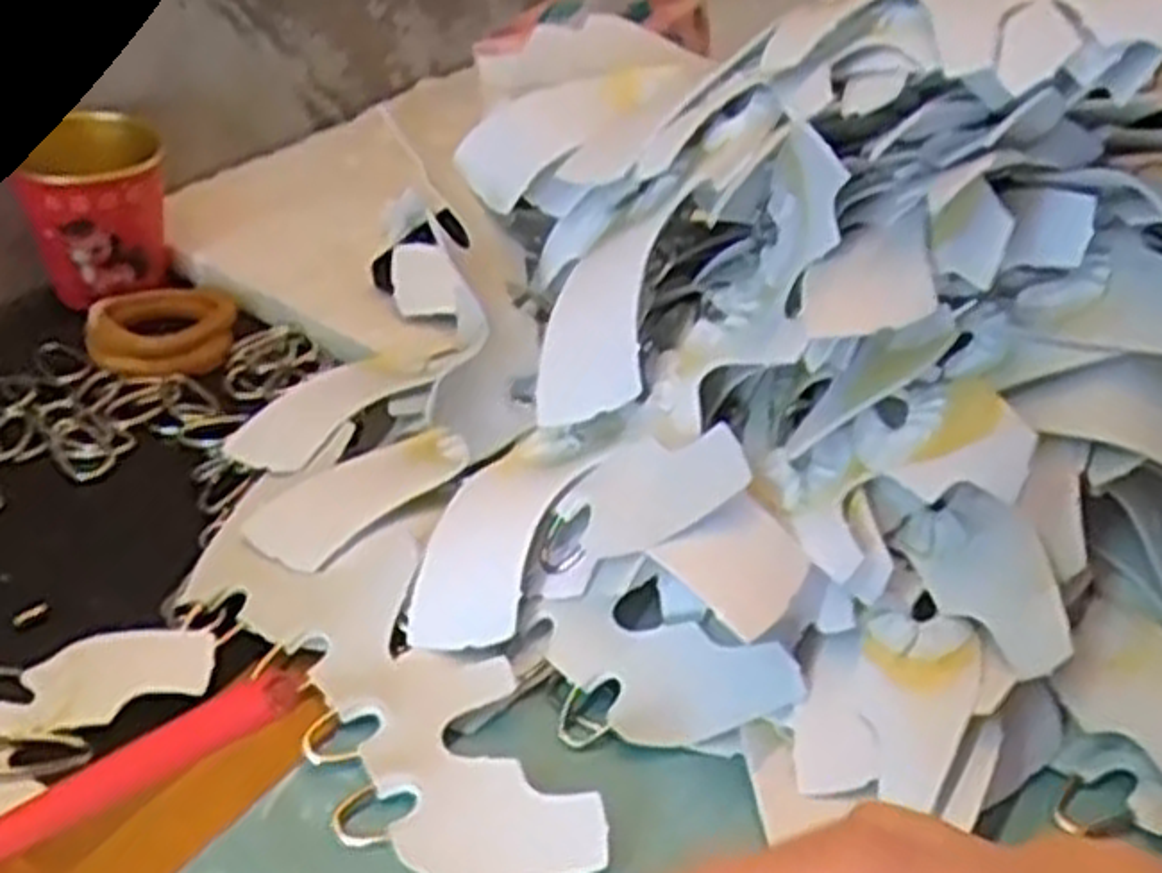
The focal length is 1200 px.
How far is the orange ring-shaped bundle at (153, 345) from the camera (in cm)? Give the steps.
Endpoints: (84, 332), (233, 332)
Physical size ~ 6.8 cm
Apparent size = 233 - 84 = 149 px
Distance = focal length * physical size / apparent size = 1200 * 6.8 / 149 = 54.8 cm
